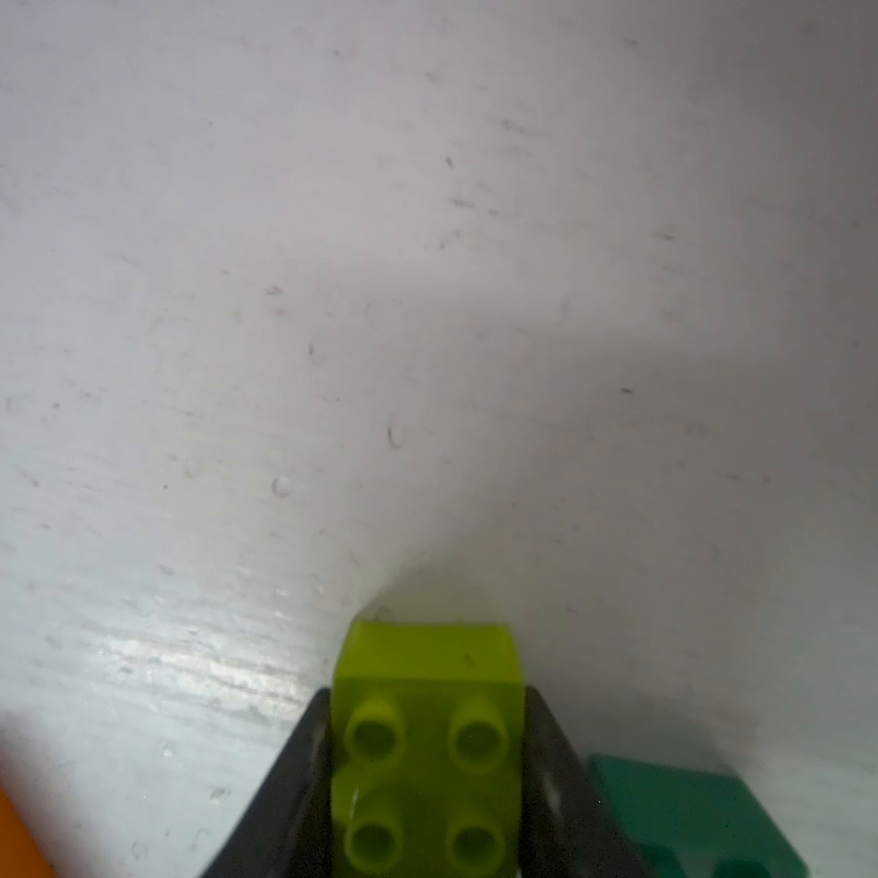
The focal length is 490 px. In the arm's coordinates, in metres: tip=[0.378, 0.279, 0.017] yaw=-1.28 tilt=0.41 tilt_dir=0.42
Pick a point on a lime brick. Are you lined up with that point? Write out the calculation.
Lime brick: at (427, 748)
Going straight down, the gripper lands at: (428, 715)
Gap right in the picture ≈ 0.000 m
Gap up in the picture ≈ 0.004 m
Picture right, in the arm's axes = (cos(yaw), sin(yaw)) = (cos(-1.28), sin(-1.28)) = (0.287, -0.958)
Picture up, in the arm's axes = (-sin(yaw), cos(yaw)) = (0.958, 0.287)
Move = gap right × picture right + gap up × picture up = 0.000 × (0.287, -0.958) + 0.004 × (0.958, 0.287) = (0.004, 0.001) m
Goal = tip + move = (0.378, 0.279) + (0.004, 0.001) = (0.382, 0.280) m
Distance to move = √(0.004² + 0.001²) = 0.004 m
Lined up (within 0.02 m)? 0.004 < 0.02, so yes
